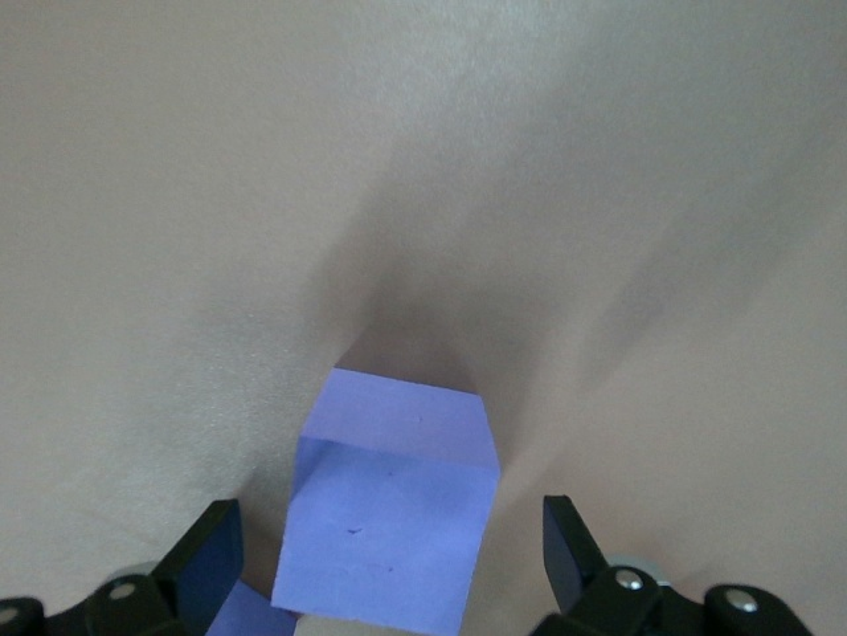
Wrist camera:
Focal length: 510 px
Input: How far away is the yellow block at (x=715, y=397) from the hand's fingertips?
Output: I can't find the yellow block in this picture.
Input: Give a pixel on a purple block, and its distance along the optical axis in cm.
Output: (x=391, y=531), 15.3 cm
